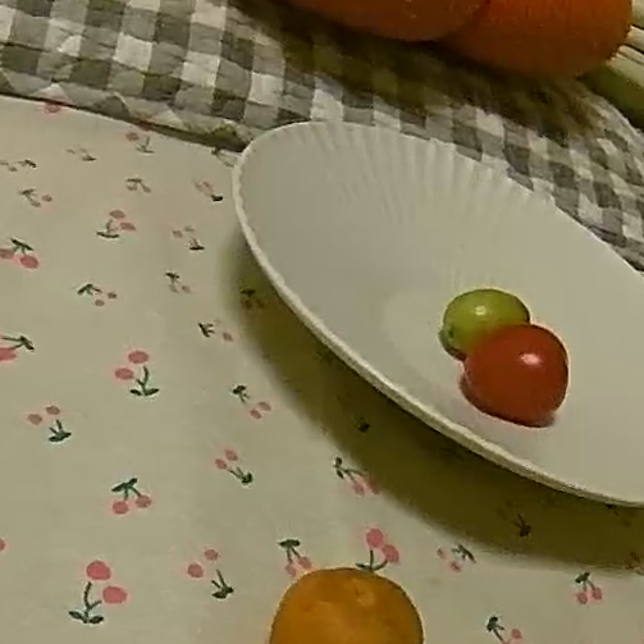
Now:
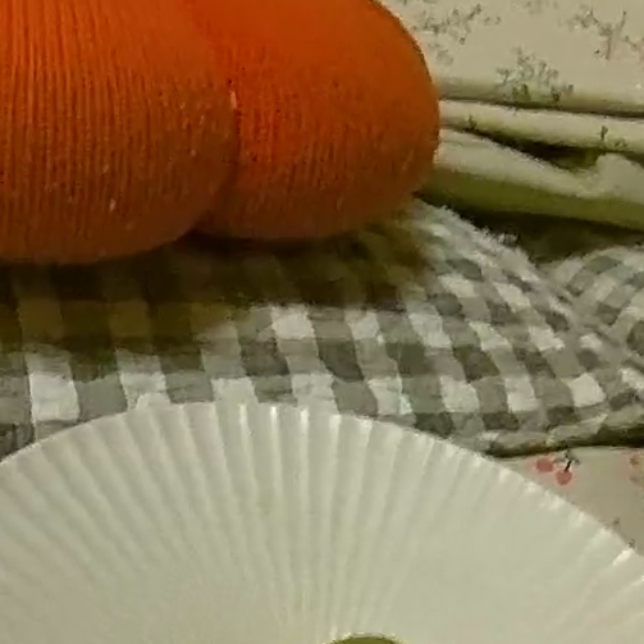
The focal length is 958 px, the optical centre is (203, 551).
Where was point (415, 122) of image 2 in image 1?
[612, 20]
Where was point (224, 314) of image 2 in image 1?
[445, 100]
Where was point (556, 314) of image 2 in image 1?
out of view
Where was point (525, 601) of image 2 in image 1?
[603, 325]
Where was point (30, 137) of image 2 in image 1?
out of view
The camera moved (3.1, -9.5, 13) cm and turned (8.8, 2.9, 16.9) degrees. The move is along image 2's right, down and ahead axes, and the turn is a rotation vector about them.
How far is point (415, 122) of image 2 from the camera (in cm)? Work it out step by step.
In image 1: (612, 20)
Lens distortion: too large to triangulate
Depth by eye ≈ 33.6 cm
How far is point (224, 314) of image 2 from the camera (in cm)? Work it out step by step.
In image 1: (445, 100)
Lens distortion: too large to triangulate
Depth by eye ≈ 33.7 cm
